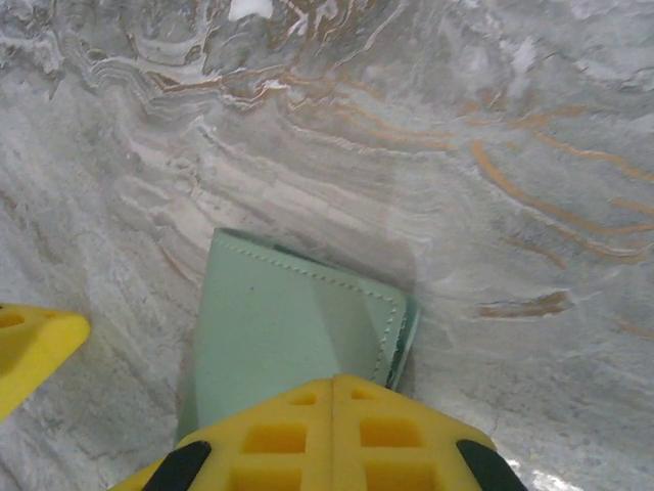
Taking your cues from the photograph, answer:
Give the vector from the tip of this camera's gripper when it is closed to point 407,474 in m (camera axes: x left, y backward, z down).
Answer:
(-0.011, 0.034, -0.001)

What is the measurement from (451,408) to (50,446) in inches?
8.70

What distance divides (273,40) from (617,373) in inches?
6.09

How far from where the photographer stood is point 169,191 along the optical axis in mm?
175

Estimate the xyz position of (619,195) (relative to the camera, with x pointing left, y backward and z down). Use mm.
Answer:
(-76, -103, -13)

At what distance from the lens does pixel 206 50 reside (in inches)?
6.50

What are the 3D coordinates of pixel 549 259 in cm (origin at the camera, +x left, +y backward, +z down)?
(-6.1, -11.0, 0.4)

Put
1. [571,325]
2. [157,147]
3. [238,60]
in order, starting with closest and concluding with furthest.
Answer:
[571,325]
[238,60]
[157,147]

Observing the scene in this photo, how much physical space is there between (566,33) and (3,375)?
0.248 m

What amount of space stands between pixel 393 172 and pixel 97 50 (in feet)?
0.554

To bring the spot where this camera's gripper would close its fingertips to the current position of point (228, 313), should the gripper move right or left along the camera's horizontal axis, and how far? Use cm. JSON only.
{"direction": "left", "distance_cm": 3.4}

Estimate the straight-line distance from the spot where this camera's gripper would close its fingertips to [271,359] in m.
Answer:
0.036

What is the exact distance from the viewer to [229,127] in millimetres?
160

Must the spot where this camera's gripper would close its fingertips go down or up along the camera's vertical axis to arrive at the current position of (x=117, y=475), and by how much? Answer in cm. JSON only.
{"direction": "down", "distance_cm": 7.6}

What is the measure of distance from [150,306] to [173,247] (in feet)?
0.101

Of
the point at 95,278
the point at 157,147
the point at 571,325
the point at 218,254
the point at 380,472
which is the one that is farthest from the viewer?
the point at 95,278

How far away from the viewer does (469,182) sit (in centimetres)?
11.9

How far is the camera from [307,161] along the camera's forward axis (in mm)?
144

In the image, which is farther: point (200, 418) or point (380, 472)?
point (200, 418)

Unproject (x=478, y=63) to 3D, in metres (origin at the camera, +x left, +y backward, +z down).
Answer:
(-0.045, -0.118, -0.054)

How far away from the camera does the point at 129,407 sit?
0.617 ft

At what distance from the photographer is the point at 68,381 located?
0.686ft

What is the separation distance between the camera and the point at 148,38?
181mm

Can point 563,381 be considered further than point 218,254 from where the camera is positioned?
No

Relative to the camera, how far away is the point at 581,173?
0.349 feet

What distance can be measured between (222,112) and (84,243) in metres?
0.106
